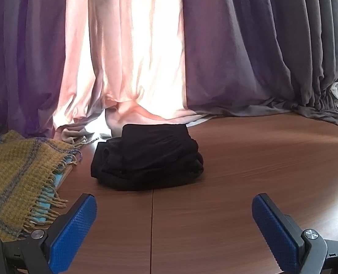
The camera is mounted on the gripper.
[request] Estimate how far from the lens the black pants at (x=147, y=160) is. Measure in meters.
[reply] around 0.430 meters
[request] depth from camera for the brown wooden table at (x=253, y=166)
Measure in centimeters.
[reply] around 46.1 centimeters
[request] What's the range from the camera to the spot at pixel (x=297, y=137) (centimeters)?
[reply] around 56.2 centimeters
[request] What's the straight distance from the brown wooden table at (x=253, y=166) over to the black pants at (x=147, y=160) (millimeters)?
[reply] around 270 millimeters
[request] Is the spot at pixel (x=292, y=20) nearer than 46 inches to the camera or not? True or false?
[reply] true
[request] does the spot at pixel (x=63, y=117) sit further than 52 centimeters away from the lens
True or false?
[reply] true
